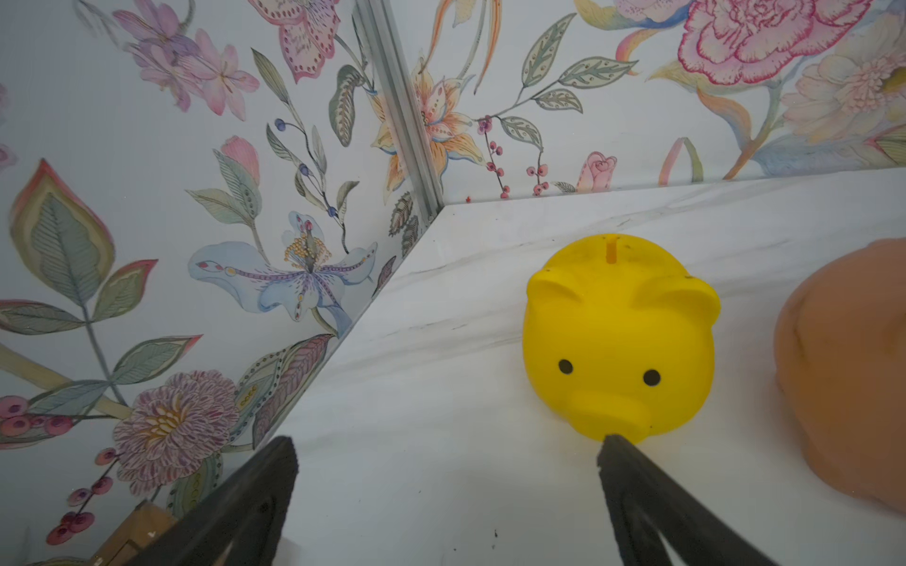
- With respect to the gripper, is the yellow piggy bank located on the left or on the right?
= right
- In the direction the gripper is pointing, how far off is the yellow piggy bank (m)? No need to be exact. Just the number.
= 0.06
